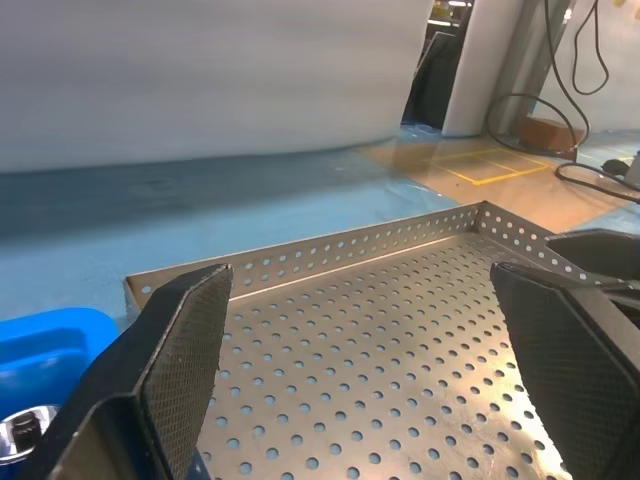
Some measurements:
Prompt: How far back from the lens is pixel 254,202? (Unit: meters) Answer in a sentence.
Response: Measured from the camera, pixel 254,202 is 0.480 meters away.

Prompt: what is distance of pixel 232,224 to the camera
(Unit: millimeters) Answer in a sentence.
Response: The estimated depth of pixel 232,224 from the camera is 419 millimeters.

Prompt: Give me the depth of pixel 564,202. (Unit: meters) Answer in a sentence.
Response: Pixel 564,202 lies at roughly 0.652 meters from the camera.

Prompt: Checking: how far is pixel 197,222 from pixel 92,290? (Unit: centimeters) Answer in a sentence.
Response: Between pixel 197,222 and pixel 92,290, the distance is 13.9 centimeters.

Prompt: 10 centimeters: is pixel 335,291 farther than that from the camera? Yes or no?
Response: Yes.

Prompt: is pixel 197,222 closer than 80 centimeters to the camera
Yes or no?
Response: Yes.

